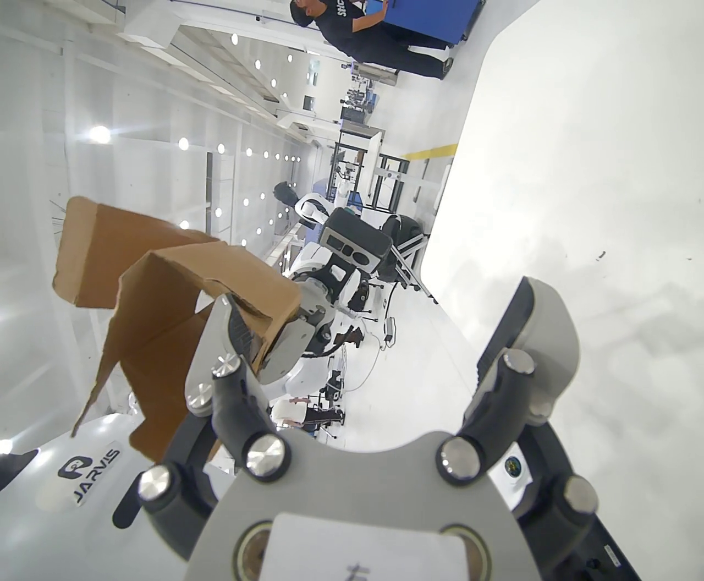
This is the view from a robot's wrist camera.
please estimate depth for pixel (441, 28)
=> Looks like 2.74 m.
Please report the distance between the lens and pixel (133, 289).
=> I'd estimate 0.14 m.
Estimate the distance between the camera and pixel (565, 322).
=> Pixel (565, 322) sits about 0.08 m away.
Say the depth of pixel (115, 42).
=> It's 3.23 m away.
What's the camera's distance to pixel (138, 19)?
=> Pixel (138, 19) sits about 3.08 m away.
How far from the camera would you say pixel (560, 330) is?
=> The camera is 0.08 m from pixel (560, 330).
Give the depth of pixel (98, 129) relative to the camera.
=> It's roughly 3.37 m from the lens.
